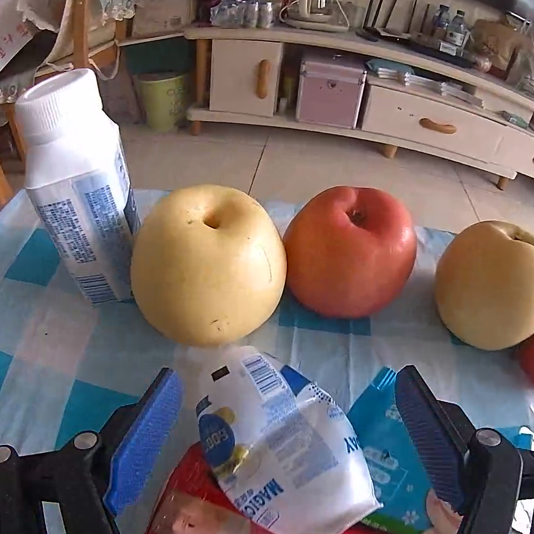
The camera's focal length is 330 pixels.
If the picture were flipped upside down, would the yellow pear be below the crumpled white wrapper?
1. no
2. yes
2
If pixel rows were numbered from the bottom of the photo upward, which of the yellow pear or the crumpled white wrapper would sit on a lower-numbered row?
1. the crumpled white wrapper
2. the yellow pear
1
